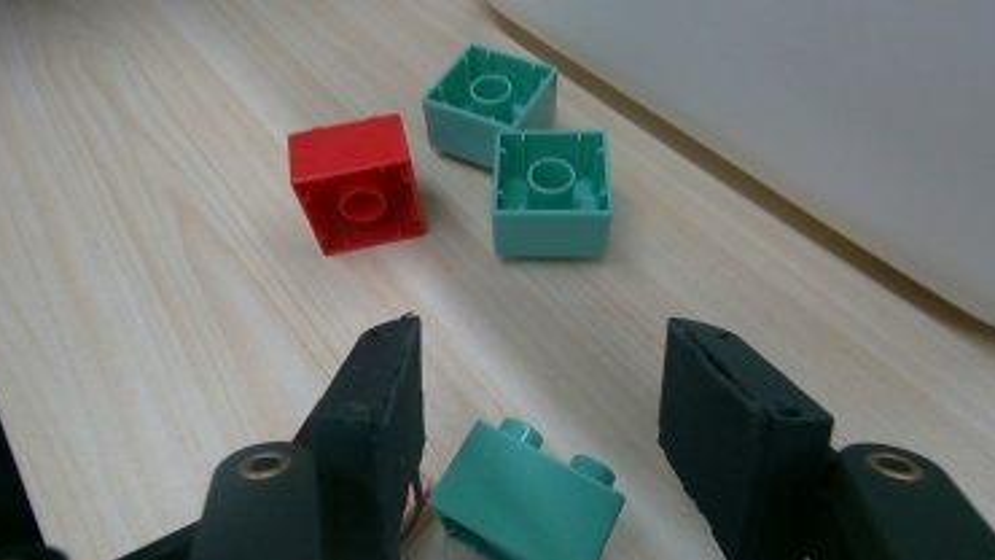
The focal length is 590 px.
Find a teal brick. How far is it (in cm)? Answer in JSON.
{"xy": [493, 95], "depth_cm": 18.7}
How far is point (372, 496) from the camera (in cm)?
7.1
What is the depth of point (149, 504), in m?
0.14
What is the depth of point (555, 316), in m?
0.16
